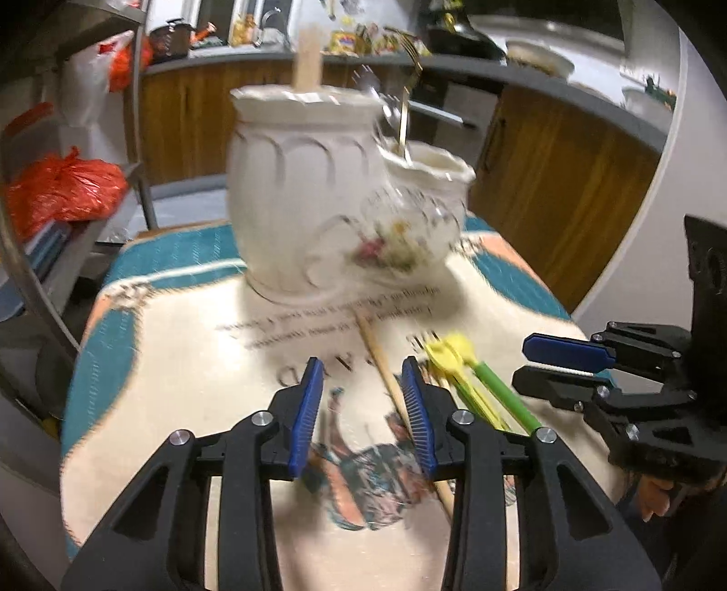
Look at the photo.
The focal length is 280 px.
depth order the wooden chopstick at column 395, row 400 vs the surface at column 525, row 135 - farther: the surface at column 525, row 135
depth order the surface at column 275, row 292 vs the printed cloth at column 182, row 364 - farther: the surface at column 275, row 292
depth order the surface at column 475, row 393 vs the surface at column 174, row 183 - farther: the surface at column 174, row 183
depth order the surface at column 220, row 120 vs the surface at column 276, row 500 - farther: the surface at column 220, row 120
the surface at column 276, row 233 depth from viewpoint: 13.7 centimeters
the printed cloth at column 182, row 364 to the wooden chopstick at column 395, row 400 dist: 12.6 centimeters
